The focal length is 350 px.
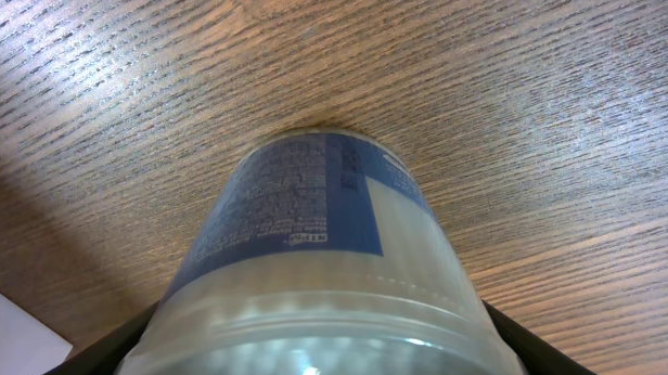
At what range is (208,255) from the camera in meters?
0.074

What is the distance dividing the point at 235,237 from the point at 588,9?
11.2cm

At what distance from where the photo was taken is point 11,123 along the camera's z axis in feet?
0.376

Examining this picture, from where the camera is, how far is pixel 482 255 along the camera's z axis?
0.147 meters

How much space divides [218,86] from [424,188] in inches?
3.09

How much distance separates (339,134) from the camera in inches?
4.42

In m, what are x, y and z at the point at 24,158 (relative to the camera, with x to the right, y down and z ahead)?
(-0.110, -0.010, 0.122)

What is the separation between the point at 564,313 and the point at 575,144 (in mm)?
93

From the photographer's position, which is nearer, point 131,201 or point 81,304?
point 131,201

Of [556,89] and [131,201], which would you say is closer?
[556,89]

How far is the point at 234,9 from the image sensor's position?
0.097m

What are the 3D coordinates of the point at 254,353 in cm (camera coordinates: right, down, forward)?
(-1.2, 2.6, 5.4)

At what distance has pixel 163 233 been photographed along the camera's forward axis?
140mm

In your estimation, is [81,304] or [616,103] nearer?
[616,103]

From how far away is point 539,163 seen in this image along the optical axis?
12.4 cm

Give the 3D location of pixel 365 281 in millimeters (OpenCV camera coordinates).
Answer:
(5, 16, 60)

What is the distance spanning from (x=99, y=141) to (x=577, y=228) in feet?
0.594

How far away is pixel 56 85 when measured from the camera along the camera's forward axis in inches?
4.25

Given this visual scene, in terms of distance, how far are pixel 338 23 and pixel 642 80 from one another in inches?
3.74

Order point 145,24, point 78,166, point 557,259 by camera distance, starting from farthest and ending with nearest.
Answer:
point 557,259 > point 78,166 > point 145,24

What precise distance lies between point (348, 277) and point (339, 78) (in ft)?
0.224

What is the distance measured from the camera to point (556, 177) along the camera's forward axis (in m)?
0.127

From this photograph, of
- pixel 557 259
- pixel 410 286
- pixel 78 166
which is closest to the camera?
pixel 410 286
